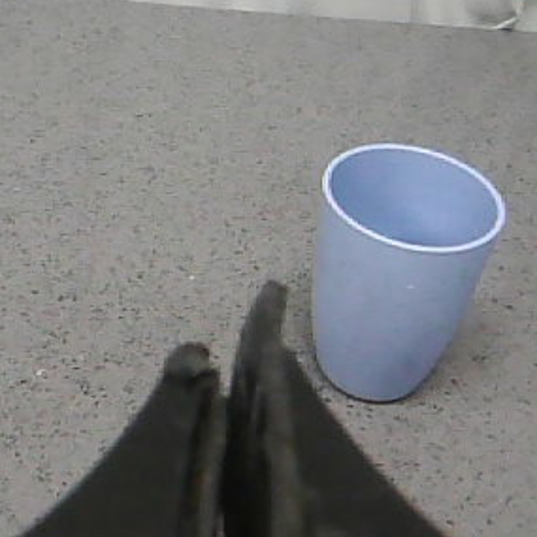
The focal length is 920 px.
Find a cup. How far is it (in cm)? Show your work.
Pixel: (411, 225)
Edges: (334, 384), (435, 150)
Apparent span = √((435 − 334)² + (384 − 150)²) = 255 px
True span ≈ 12.0 cm
Distance = focal length × true span ÷ apparent span = 920 × 12.0 ÷ 255 = 43.3 cm
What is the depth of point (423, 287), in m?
0.381
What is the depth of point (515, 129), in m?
0.670
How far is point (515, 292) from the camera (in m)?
0.520
